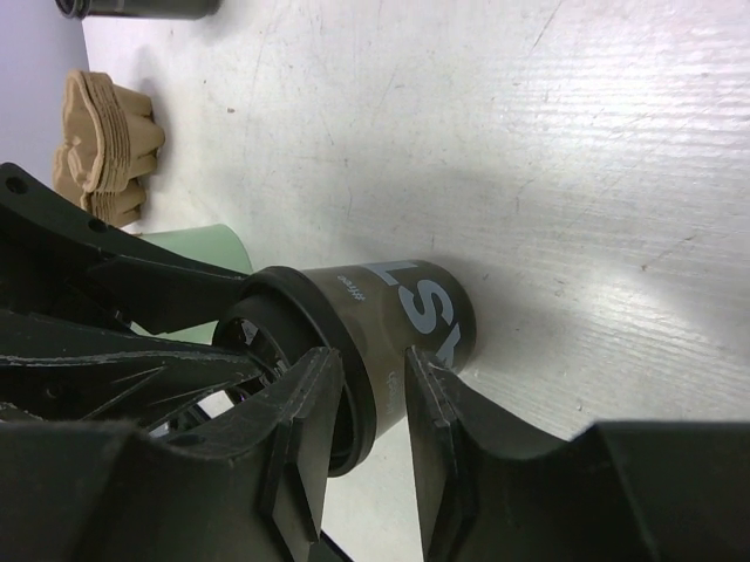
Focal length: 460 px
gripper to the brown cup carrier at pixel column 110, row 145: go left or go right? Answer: left
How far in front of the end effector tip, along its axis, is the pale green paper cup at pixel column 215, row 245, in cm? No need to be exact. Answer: 19
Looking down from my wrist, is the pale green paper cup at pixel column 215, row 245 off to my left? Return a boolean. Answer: true
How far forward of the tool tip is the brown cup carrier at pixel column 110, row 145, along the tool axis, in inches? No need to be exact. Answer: 12
